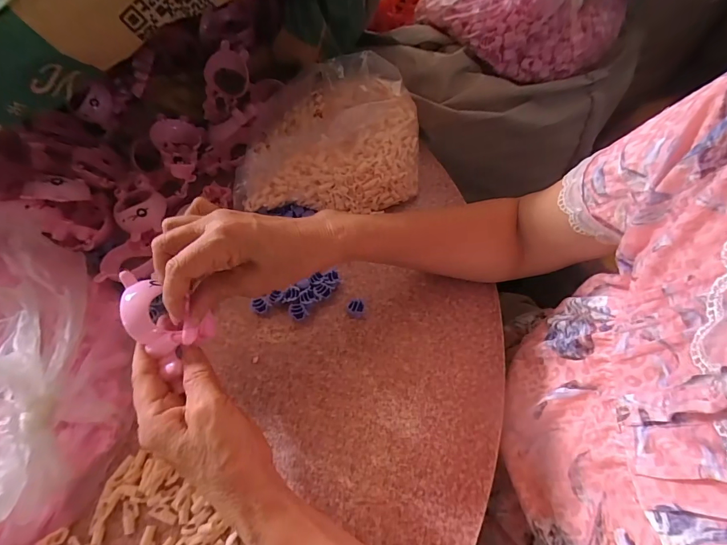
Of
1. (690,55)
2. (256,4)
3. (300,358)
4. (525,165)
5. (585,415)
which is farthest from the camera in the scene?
(690,55)

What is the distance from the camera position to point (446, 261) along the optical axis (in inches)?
14.32

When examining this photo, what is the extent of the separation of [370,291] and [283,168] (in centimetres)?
18.7

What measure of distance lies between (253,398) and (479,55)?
53.7 cm

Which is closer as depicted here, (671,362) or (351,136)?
(671,362)

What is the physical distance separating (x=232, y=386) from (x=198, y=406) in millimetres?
118

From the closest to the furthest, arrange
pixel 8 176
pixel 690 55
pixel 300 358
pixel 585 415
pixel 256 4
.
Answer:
pixel 585 415 → pixel 300 358 → pixel 8 176 → pixel 256 4 → pixel 690 55

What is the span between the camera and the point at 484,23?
509mm

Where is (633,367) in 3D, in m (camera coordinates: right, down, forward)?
(0.179, 0.063, 0.246)

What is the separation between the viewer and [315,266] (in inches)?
11.70

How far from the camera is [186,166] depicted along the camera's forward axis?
48.1 centimetres

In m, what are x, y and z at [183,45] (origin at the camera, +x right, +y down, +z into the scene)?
(-0.306, -0.387, 0.630)

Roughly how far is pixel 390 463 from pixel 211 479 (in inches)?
5.90

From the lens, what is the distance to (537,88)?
21.36 inches

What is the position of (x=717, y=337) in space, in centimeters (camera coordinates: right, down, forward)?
(17.5, 3.2, 18.3)

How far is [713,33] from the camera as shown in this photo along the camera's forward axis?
877mm

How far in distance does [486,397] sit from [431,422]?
0.056 metres

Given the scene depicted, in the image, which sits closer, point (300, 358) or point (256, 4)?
point (300, 358)

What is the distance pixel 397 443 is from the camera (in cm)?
32.6

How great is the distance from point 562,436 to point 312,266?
246 mm

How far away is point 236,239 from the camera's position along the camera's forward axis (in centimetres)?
25.8

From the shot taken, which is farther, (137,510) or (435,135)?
(435,135)

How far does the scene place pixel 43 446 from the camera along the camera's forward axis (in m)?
0.285
